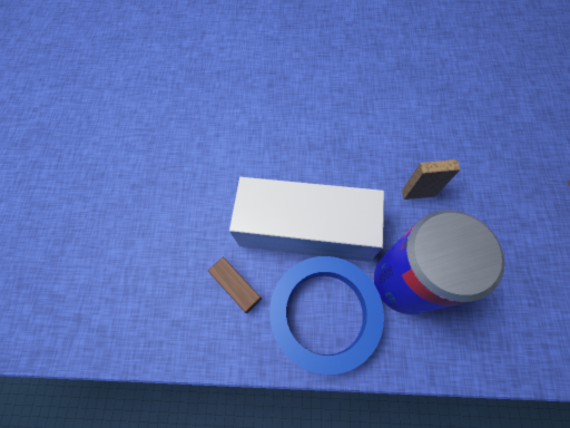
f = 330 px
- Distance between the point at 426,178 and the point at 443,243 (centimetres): 11.4 centimeters
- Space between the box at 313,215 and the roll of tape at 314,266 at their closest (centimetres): 0.5 centimeters
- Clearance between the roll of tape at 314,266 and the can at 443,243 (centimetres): 0.4 centimeters
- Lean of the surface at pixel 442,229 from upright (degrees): 90°
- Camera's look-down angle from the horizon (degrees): 69°
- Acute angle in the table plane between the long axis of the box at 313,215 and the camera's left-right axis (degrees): 7°
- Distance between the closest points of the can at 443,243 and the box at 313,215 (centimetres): 0.7 centimeters
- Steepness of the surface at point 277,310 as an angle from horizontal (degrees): 0°
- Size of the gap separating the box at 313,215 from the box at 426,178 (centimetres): 3.9 centimeters
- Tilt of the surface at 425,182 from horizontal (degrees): 90°
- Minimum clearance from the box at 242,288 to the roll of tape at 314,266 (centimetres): 1.1 centimeters
